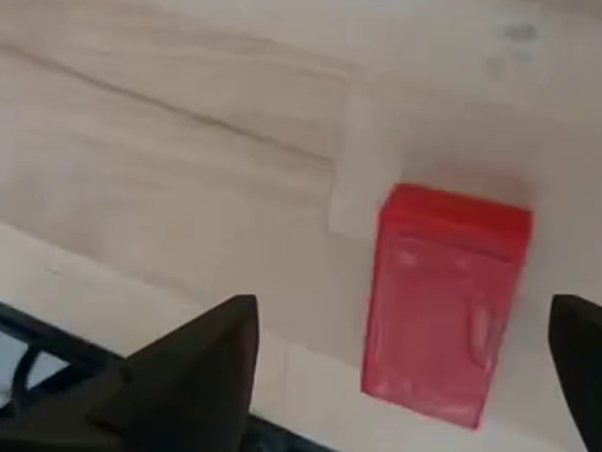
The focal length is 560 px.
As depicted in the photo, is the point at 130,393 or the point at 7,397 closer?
the point at 130,393

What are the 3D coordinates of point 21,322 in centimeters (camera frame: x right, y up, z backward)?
(-11.4, -4.0, -24.0)

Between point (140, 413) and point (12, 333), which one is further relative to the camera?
point (12, 333)

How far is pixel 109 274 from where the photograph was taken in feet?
0.66

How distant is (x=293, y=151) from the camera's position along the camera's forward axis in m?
0.15

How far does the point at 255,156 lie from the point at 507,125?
6.6cm

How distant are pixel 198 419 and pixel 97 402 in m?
0.02

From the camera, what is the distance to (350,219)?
149 millimetres

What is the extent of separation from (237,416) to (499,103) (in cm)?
8.3

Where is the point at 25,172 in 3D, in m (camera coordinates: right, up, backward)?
(-0.091, 0.018, -0.194)

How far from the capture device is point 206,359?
0.08m

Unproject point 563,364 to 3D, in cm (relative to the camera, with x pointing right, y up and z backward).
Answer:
(4.7, -2.5, -9.7)

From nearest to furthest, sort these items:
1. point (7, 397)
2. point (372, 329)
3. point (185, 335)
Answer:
point (185, 335) < point (372, 329) < point (7, 397)

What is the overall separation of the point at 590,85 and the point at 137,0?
0.359ft

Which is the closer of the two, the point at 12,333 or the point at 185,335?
the point at 185,335

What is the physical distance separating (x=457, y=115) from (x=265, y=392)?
12.1 centimetres

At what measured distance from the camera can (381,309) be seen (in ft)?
0.46

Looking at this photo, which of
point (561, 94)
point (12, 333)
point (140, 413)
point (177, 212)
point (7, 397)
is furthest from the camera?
point (7, 397)

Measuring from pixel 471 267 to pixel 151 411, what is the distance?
80mm

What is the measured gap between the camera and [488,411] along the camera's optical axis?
0.16 metres

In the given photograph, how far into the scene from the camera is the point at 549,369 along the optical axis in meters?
0.14

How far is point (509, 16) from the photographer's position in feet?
0.36

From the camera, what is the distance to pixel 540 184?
123mm
